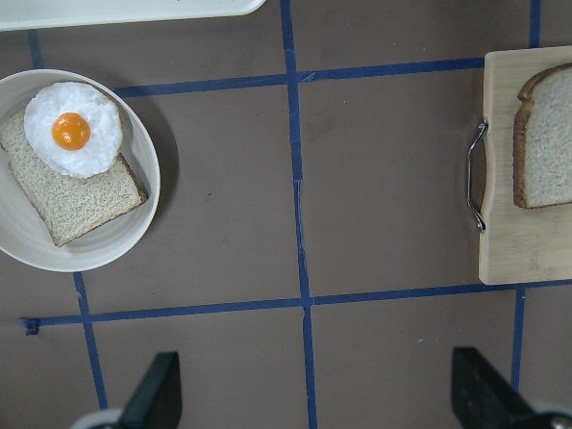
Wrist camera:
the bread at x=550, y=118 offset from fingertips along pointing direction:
0.276 m
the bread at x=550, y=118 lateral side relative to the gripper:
right
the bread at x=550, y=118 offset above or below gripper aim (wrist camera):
0.103 m up
